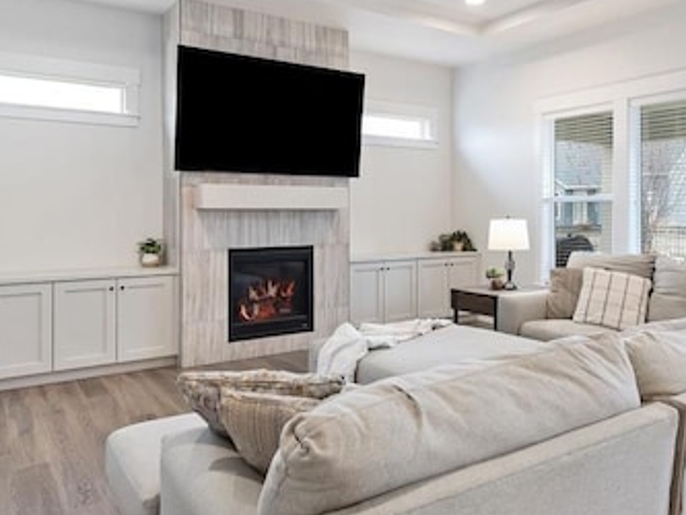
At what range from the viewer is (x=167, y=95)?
5156 mm

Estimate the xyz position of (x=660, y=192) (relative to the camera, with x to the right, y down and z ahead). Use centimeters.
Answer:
(261, -53, 480)

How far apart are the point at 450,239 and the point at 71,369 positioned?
366 cm

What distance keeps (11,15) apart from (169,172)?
155 centimetres

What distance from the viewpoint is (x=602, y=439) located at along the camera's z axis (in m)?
1.26

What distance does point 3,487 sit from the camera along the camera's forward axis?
3.02m

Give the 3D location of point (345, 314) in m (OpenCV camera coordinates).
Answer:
(0.04, 0.50, 5.72)

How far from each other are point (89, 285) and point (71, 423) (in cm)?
119

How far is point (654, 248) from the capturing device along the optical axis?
16.0 feet

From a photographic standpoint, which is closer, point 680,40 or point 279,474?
point 279,474

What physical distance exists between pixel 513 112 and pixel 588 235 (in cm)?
145

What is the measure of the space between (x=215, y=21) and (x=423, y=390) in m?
4.38

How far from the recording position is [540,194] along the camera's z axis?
5763mm

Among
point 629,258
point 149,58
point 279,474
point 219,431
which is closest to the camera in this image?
point 279,474

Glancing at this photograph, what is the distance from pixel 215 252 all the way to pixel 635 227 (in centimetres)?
344

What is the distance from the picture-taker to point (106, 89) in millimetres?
5160

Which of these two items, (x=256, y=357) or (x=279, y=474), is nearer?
(x=279, y=474)

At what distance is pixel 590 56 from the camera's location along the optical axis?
513cm

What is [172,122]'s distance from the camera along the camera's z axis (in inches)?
198

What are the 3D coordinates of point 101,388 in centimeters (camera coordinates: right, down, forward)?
(-159, 86, 453)

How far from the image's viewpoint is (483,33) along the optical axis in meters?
5.48

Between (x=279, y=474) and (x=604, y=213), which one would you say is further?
(x=604, y=213)

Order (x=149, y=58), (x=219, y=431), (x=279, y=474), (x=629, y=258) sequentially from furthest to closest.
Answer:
(x=149, y=58)
(x=629, y=258)
(x=219, y=431)
(x=279, y=474)
